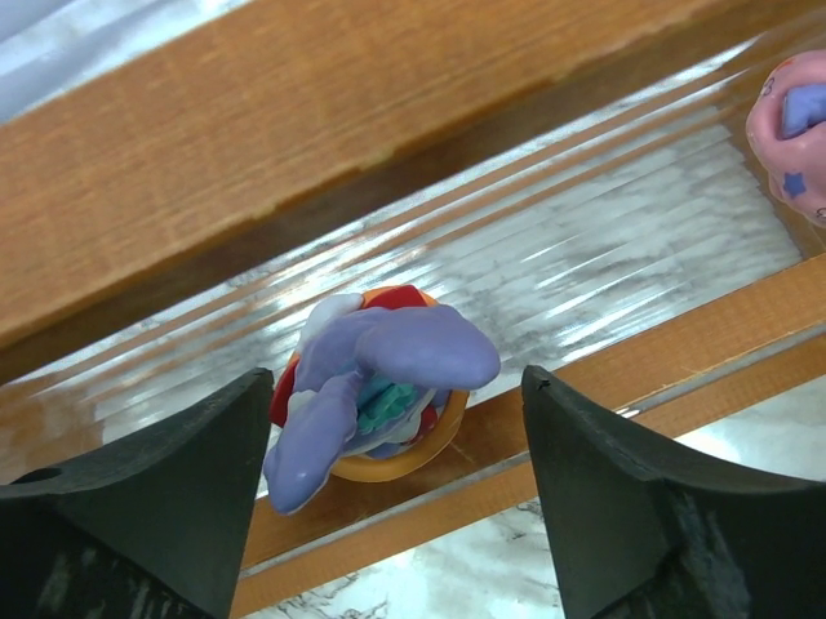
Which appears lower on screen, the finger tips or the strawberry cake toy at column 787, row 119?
the finger tips
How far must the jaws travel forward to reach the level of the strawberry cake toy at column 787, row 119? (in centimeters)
6.0 cm
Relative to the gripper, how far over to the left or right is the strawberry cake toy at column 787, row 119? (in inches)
4.7 in to the right
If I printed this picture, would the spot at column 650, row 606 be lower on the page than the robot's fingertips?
yes
